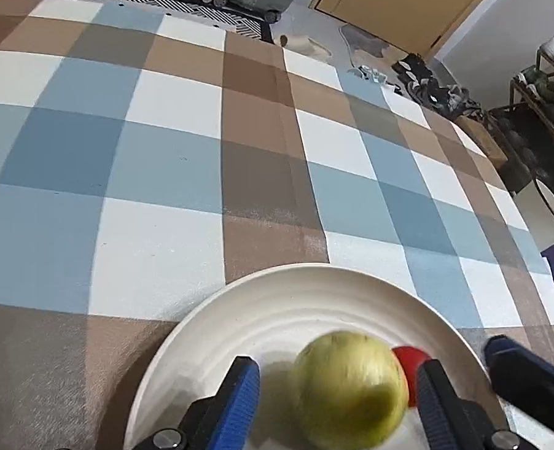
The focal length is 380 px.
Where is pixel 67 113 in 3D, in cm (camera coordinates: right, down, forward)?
(-15.5, -8.4, 23.8)

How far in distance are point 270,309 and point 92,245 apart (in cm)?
10.5

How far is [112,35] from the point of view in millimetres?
316

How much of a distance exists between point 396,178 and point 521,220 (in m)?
0.259

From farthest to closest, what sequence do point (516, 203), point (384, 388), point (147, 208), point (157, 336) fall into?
point (516, 203)
point (147, 208)
point (157, 336)
point (384, 388)

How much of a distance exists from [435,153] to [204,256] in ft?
1.171

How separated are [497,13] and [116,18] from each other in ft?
9.304

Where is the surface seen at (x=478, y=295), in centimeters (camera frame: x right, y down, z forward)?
(18.6, 6.3, 31.1)

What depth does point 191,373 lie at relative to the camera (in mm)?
159

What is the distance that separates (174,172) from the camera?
0.811 feet

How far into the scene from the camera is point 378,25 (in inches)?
96.57

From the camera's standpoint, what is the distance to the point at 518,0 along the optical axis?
76.17 inches

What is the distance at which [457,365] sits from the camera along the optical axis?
21.5 centimetres

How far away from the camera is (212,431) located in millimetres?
77

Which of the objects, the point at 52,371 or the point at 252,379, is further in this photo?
the point at 52,371

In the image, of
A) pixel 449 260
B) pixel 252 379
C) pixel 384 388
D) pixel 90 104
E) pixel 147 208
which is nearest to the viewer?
pixel 252 379

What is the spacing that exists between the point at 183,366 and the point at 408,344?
0.469 ft

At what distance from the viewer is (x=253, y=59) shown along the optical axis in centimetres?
39.2

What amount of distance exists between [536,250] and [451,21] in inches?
105.05

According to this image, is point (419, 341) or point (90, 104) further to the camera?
point (90, 104)

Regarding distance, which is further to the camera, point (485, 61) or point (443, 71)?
point (443, 71)

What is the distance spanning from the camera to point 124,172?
0.229 m

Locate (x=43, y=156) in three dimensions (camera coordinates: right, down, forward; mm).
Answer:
(-153, -48, 209)
